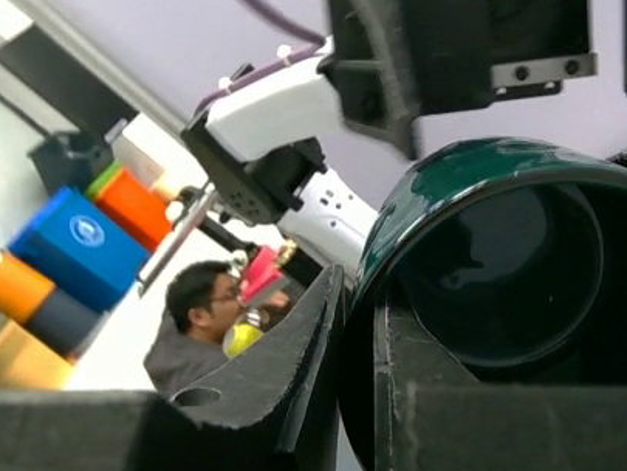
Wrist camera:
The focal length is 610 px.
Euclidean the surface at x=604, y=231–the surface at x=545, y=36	4.0 inches
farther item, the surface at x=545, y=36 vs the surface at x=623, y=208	the surface at x=545, y=36
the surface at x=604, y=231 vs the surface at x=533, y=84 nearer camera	the surface at x=604, y=231
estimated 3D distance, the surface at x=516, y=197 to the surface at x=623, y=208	1.2 inches
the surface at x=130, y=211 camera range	110.3 inches
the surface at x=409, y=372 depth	3.2 inches
